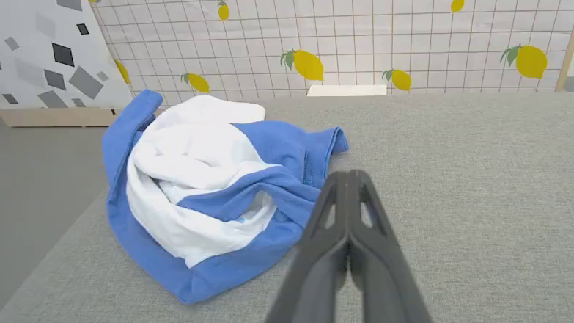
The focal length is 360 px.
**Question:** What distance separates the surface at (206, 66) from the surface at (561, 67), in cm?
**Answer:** Close to 97.2 cm.

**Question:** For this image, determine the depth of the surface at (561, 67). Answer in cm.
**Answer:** Depth: 83.9 cm.

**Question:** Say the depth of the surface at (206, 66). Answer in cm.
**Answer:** I'd say 107.8 cm.

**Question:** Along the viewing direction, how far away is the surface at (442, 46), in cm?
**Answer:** Close to 88.5 cm.

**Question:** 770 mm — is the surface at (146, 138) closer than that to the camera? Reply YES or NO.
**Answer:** YES

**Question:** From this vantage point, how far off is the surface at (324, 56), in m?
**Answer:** Depth: 0.976 m.

